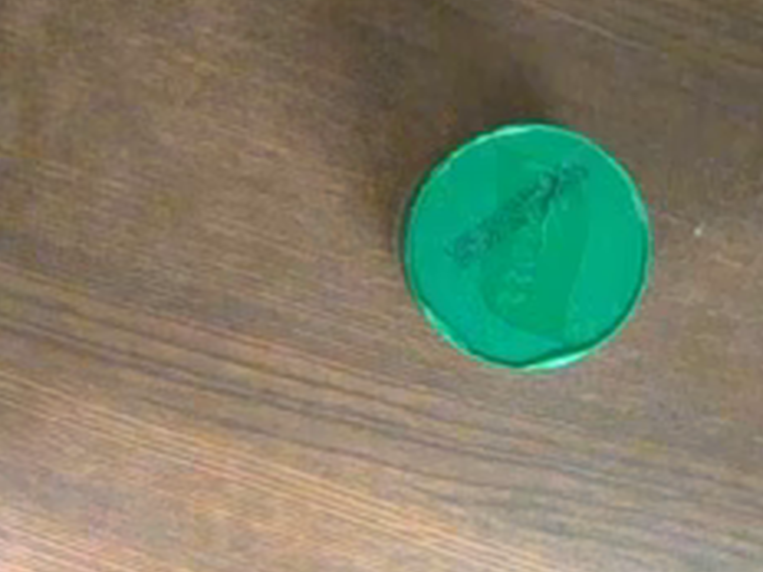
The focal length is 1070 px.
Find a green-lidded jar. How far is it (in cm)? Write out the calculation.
Location: (524, 241)
Edge pixels: (442, 333), (614, 161)
Size in pixels = √((614 - 442)² + (333 - 161)²) = 243 px
Physical size ≈ 6.5 cm
Depth = focal length · physical size / size in pixels = 1070 · 6.5 / 243 = 28.6 cm
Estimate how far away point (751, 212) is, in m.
0.371
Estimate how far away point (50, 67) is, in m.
0.361
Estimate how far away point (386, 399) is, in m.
0.367
